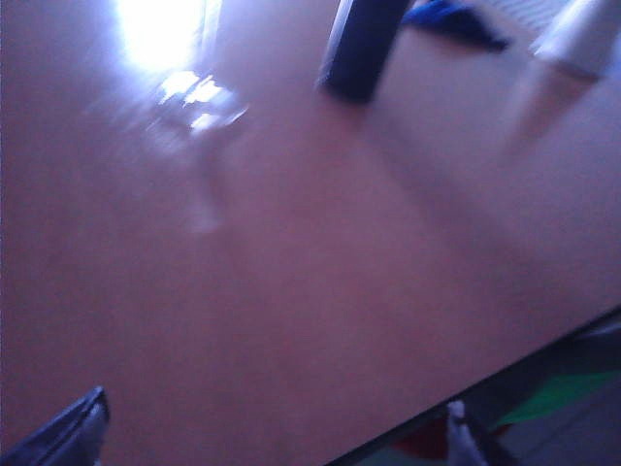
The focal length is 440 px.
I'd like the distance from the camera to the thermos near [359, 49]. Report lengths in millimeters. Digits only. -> 460
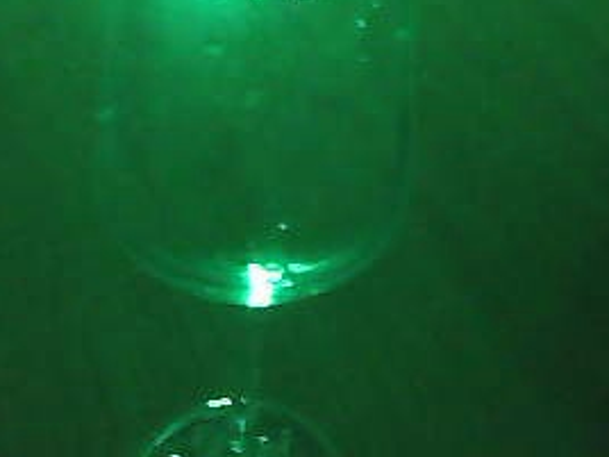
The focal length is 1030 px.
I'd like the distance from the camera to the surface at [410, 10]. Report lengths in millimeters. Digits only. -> 571
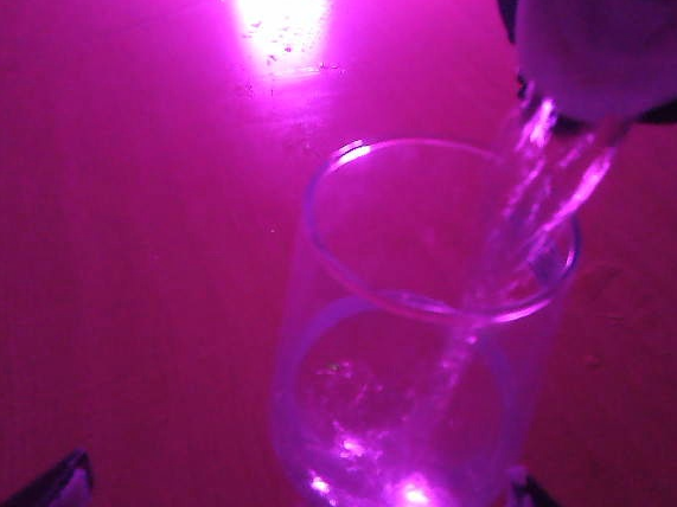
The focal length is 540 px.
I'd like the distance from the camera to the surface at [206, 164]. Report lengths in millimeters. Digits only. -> 471
